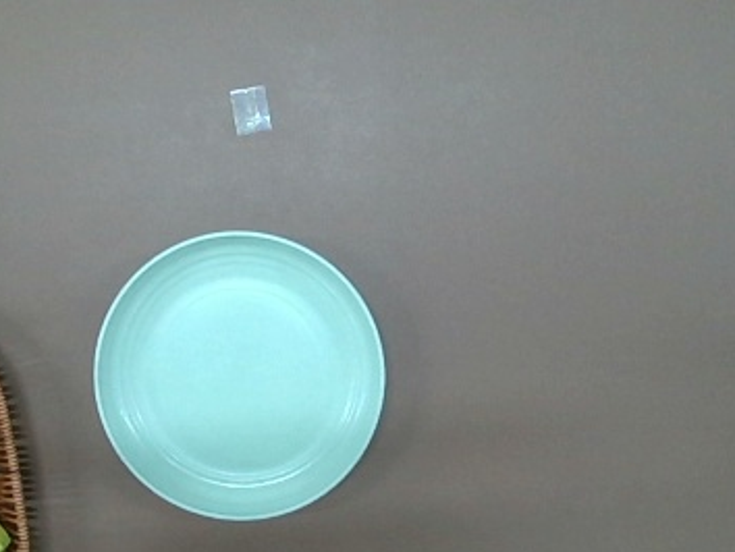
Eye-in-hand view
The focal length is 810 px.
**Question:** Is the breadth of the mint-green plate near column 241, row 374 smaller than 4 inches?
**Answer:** nope

